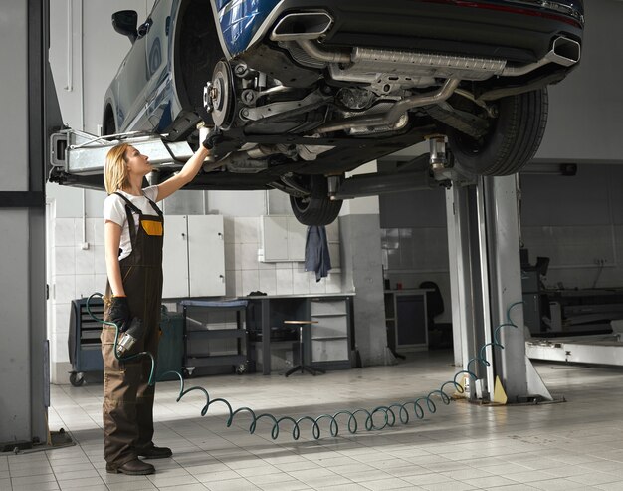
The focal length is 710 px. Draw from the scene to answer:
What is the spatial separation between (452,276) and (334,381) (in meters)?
2.34

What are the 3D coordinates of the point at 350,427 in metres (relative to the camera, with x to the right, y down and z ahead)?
(0.24, 1.10, 4.27)

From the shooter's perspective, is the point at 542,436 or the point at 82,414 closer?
the point at 542,436

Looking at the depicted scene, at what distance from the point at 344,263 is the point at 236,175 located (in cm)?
466

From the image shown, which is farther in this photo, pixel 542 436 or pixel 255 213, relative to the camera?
pixel 255 213

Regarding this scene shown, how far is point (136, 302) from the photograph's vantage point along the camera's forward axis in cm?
327

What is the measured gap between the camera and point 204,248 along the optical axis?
8453 mm

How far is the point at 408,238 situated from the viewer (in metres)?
12.4

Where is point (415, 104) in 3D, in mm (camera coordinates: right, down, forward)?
(447, -607, 3045)

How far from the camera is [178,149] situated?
12.4ft

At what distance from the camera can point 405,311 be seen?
10.8 metres

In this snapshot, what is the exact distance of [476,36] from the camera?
8.32 ft

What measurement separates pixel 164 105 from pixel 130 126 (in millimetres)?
995

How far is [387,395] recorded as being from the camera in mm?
5953

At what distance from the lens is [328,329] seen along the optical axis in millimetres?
8500

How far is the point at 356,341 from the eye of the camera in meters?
9.02

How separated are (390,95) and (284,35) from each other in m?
0.85

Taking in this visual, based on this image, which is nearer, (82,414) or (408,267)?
(82,414)

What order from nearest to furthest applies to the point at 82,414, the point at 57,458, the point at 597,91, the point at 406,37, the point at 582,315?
1. the point at 406,37
2. the point at 57,458
3. the point at 82,414
4. the point at 597,91
5. the point at 582,315

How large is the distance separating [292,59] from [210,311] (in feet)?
19.8

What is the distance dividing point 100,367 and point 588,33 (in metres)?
6.38

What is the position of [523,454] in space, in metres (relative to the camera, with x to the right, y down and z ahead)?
(1.01, 1.00, 3.38)

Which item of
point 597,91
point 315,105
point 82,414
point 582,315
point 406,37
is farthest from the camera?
point 582,315
